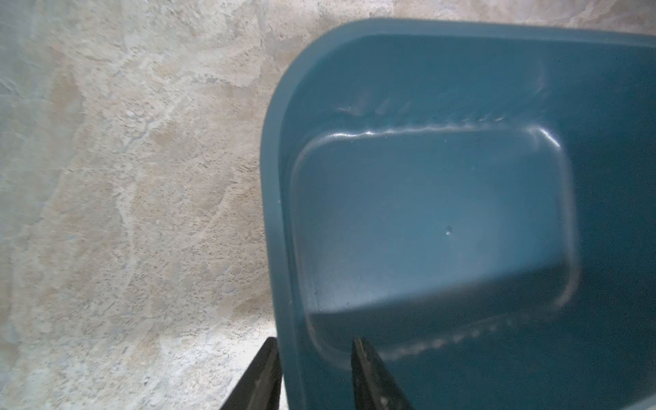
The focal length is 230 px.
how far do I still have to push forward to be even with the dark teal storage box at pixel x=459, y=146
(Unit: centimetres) Roughly 8.7 cm
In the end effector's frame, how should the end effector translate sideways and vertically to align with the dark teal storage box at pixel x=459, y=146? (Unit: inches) Right by 3.5 in / up by 2.1 in
